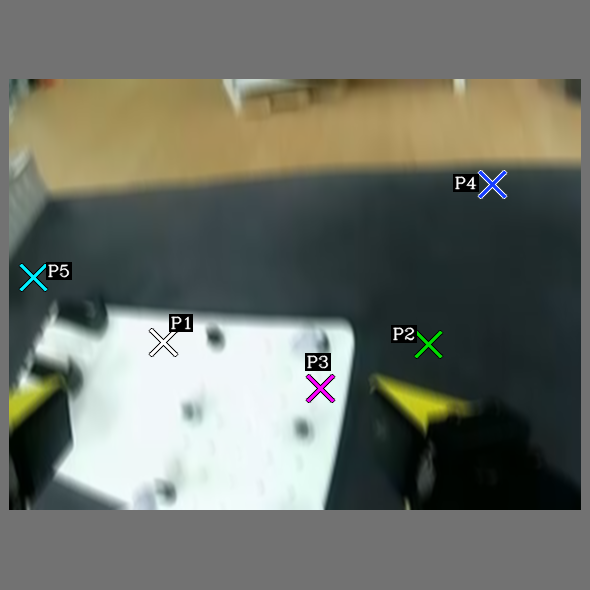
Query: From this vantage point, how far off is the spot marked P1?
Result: 32.1 cm.
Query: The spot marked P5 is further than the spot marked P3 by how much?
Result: 15.7 cm.
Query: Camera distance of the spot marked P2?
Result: 27.3 cm.
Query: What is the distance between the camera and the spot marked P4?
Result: 33.2 cm.
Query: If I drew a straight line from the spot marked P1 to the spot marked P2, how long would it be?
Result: 20.4 cm.
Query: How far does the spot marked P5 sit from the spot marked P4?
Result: 51.1 cm.
